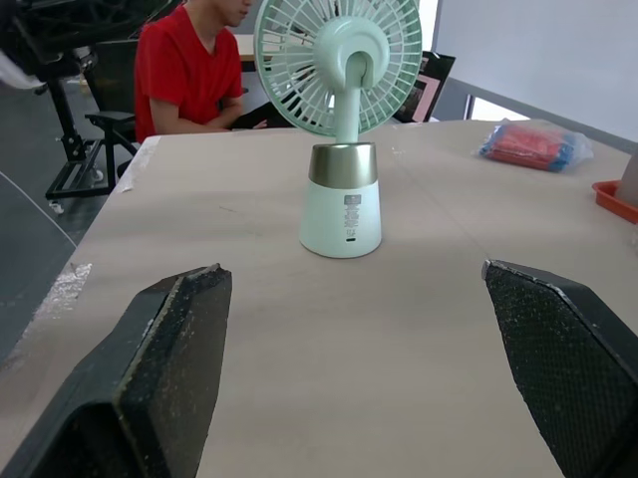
Prompt: How far away from the viewer does the fan at (341, 119) sit in mm? A rough figure will do. Answer in a sentence.
Response: The camera is separated from the fan at (341, 119) by 323 mm.

Prompt: What's the distance from my viewpoint to the spot at pixel (340, 368) in mm? A rough figure will do. Tell me briefly.
Response: The spot at pixel (340, 368) sits 248 mm from the camera.

Prompt: Relative to the camera, is the red shirt at (195, 75) nearer than the spot at pixel (202, 275)? True or false?
Response: False.

Prompt: How do the spot at pixel (162, 80) and the spot at pixel (595, 219) compare, which is closer to the camera? Answer in a sentence.
Response: Weighing the spot at pixel (162, 80) against the spot at pixel (595, 219) for camera distance, the nearer is the spot at pixel (595, 219).

Prompt: Range to the spot at pixel (219, 276) in mm? A rough figure will do. Answer in a sentence.
Response: The range from the camera to the spot at pixel (219, 276) is 91 mm.

Prompt: What is the distance between the spot at pixel (595, 219) and the red shirt at (195, 75), measured point to point in mm? A rough figure will do. Answer in a sentence.
Response: In the real scene, the spot at pixel (595, 219) and the red shirt at (195, 75) are separated by 1032 mm, point to point.

Prompt: Using depth, how far is the fan at (341, 119) from the spot at pixel (162, 80) in mm? A rough figure will do. Answer in a sentence.
Response: The distance of the fan at (341, 119) from the spot at pixel (162, 80) is about 900 mm.

